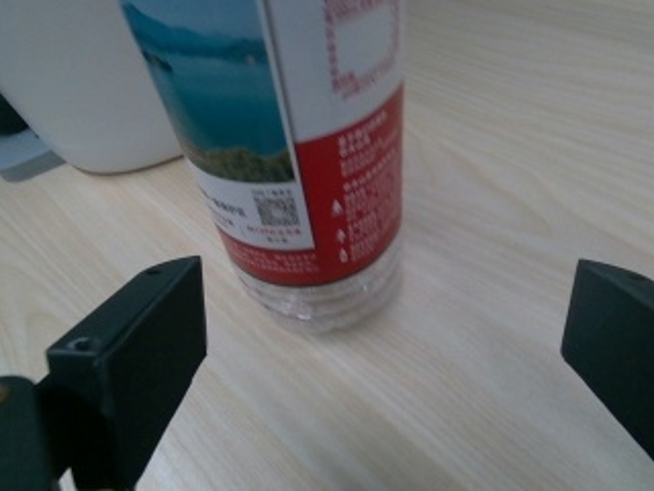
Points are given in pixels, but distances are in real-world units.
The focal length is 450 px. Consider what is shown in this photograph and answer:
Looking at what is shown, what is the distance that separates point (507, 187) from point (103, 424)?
18.8 cm

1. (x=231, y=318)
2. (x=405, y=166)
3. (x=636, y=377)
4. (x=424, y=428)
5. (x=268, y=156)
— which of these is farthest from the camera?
(x=405, y=166)

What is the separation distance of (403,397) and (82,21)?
191 millimetres

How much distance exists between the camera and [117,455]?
63mm

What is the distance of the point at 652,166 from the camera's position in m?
0.198

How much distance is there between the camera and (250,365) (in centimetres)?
16.3

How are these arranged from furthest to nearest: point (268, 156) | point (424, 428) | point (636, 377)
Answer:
1. point (424, 428)
2. point (268, 156)
3. point (636, 377)

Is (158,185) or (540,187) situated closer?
(540,187)

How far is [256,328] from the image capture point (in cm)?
17.3

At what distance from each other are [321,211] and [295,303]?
43 mm

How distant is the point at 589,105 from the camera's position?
0.230m

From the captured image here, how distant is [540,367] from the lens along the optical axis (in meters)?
0.149

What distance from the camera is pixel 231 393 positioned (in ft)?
0.517

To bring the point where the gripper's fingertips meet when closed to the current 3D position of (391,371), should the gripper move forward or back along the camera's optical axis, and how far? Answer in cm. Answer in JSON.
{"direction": "forward", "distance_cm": 4.3}

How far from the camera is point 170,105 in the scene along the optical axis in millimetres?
99

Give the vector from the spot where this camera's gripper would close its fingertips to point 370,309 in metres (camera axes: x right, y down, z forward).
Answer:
(0.004, 0.017, 0.049)

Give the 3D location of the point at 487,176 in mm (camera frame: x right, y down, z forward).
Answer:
(76, -32, 207)

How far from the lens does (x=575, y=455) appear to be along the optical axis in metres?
0.131

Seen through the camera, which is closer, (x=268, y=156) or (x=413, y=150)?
(x=268, y=156)

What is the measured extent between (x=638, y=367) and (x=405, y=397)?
8.6 centimetres

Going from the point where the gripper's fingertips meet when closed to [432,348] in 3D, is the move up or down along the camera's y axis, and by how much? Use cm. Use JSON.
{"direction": "down", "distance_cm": 3.1}

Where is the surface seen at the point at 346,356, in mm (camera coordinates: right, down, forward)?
(7, 40, 160)

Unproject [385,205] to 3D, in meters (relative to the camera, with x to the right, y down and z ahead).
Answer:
(0.017, -0.012, 0.128)

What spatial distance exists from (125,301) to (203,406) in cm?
9.7

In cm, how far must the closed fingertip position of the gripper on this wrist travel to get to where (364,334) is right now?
5.9

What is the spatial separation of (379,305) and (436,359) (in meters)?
0.028

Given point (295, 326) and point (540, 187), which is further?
point (540, 187)
